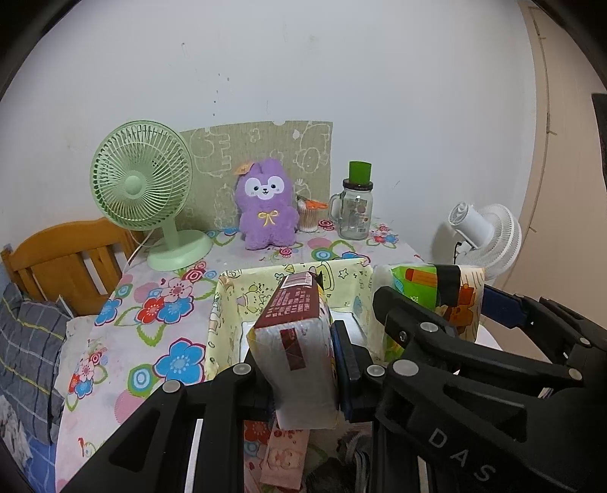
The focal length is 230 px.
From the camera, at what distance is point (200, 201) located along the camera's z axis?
0.565 m

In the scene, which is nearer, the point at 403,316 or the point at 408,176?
the point at 403,316

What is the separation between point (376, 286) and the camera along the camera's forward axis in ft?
0.410

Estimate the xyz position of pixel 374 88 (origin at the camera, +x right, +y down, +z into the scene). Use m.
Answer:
(0.186, -0.479, 0.478)

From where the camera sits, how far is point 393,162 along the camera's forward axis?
2.014ft

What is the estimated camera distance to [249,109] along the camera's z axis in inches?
18.28

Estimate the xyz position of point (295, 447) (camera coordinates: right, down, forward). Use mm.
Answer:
(-10, 182, 181)

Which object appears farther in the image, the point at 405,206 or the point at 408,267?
the point at 405,206

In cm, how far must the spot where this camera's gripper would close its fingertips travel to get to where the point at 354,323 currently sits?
21.3

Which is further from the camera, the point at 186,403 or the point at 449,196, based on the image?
the point at 449,196

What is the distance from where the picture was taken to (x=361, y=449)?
0.499ft

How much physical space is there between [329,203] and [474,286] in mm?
504

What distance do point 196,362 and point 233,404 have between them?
26.8 cm

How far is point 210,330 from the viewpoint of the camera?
0.203 metres

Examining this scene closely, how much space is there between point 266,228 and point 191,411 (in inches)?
18.10

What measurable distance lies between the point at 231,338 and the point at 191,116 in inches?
20.68

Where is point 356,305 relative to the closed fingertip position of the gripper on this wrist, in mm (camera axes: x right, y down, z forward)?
(73, 22, 194)

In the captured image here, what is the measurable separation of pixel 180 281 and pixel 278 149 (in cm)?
39.1

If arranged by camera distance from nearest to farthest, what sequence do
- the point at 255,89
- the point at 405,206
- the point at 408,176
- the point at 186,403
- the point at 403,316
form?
1. the point at 186,403
2. the point at 403,316
3. the point at 255,89
4. the point at 408,176
5. the point at 405,206

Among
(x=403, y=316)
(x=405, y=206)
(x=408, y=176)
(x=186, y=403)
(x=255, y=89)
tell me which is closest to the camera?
(x=186, y=403)

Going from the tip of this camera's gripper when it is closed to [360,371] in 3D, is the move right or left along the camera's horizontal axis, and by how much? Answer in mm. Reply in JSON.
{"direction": "right", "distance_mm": 19}

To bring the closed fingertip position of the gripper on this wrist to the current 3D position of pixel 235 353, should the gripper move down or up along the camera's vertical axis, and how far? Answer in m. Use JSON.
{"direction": "down", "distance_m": 0.067}

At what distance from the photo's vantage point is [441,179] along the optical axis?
2.197ft

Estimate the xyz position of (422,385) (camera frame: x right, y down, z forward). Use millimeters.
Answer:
(29, 30, 47)

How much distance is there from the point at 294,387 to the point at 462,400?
0.171 feet

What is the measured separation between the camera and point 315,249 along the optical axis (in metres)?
0.521

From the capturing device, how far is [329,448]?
0.615ft
